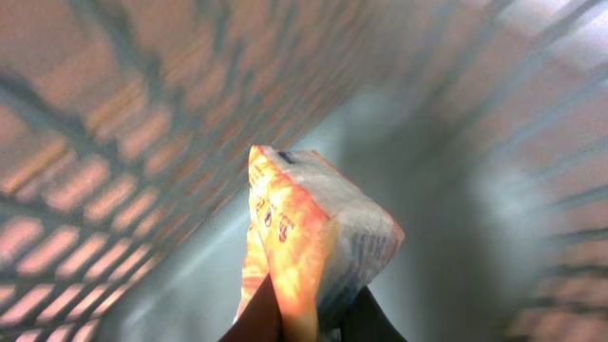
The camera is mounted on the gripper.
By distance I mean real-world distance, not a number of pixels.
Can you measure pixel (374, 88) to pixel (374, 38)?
They're about 5.6cm apart.
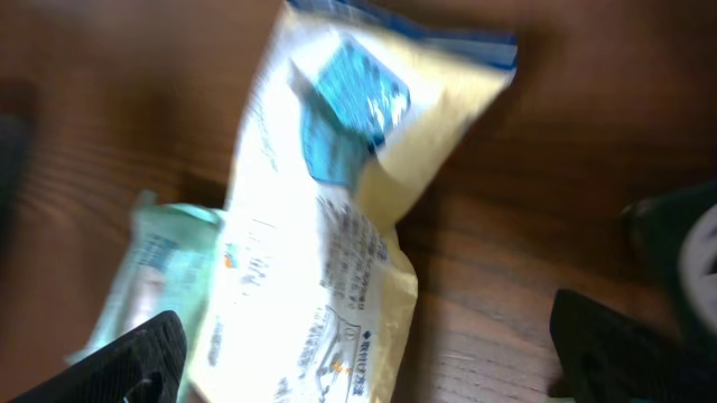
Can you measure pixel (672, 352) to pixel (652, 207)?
They're about 8.7cm apart.
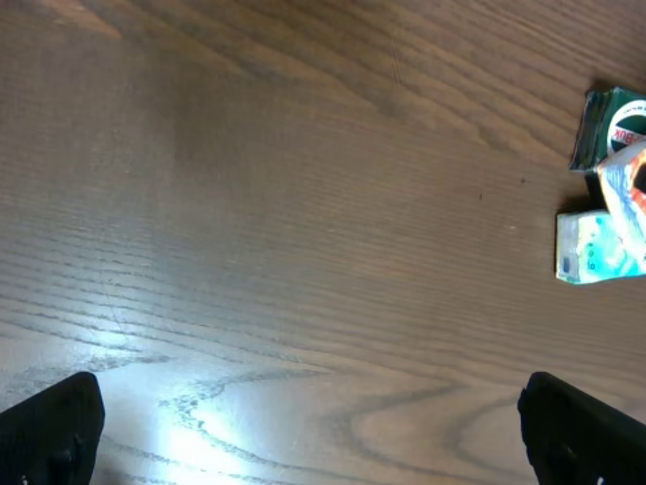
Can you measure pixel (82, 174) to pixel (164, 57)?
They're about 8.3cm apart.
